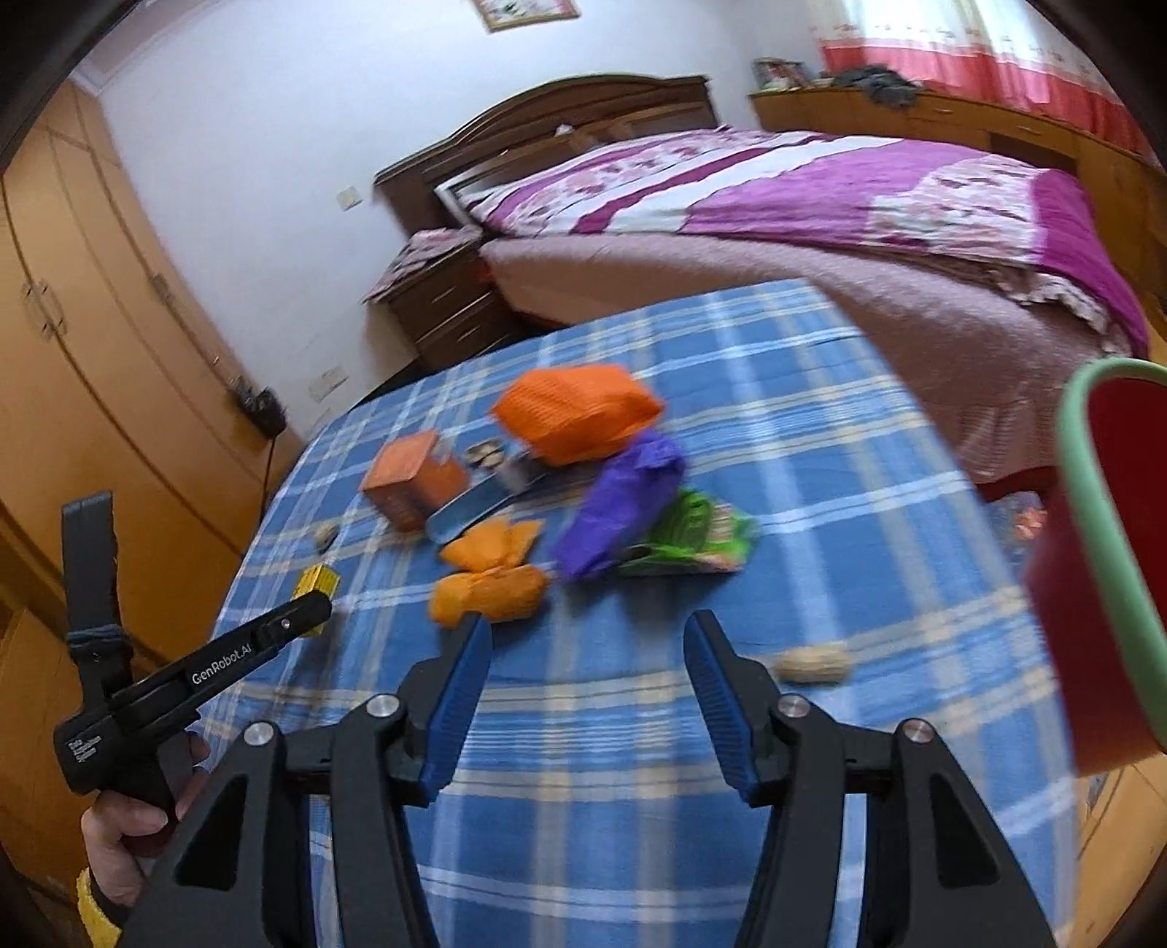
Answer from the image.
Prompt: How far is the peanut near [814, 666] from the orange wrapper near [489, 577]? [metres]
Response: 0.140 metres

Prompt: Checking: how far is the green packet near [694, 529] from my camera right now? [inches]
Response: 7.7 inches

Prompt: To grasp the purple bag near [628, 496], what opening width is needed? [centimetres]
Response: 3.2 centimetres

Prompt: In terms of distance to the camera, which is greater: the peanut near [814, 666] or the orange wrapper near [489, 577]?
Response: The orange wrapper

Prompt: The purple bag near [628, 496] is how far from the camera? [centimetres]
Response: 19.1 centimetres

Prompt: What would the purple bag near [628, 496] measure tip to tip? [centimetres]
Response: 7.5 centimetres

